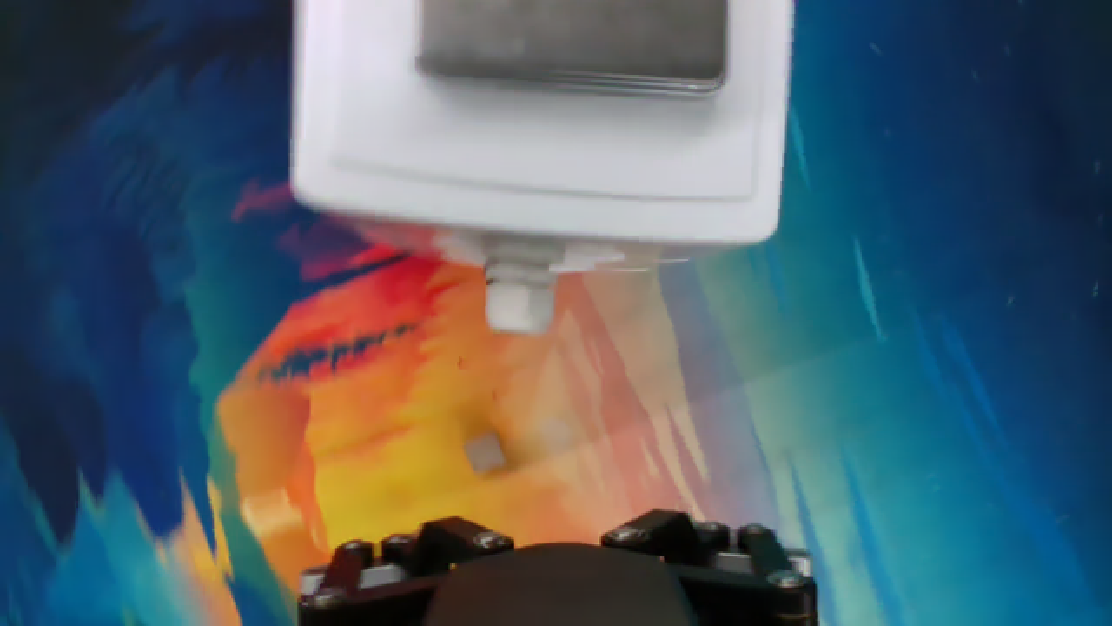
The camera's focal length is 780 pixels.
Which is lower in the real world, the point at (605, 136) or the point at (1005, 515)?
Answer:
the point at (1005, 515)
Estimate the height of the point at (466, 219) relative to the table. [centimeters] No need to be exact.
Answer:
20 cm
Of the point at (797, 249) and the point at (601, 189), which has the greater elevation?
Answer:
the point at (601, 189)
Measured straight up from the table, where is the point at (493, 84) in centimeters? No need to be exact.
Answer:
20 cm
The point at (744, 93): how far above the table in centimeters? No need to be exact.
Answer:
20 cm
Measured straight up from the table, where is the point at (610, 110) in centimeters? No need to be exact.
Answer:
20 cm
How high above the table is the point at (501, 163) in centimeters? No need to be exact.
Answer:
20 cm
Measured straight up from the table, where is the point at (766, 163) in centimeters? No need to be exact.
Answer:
20 cm
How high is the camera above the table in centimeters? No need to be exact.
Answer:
47 cm
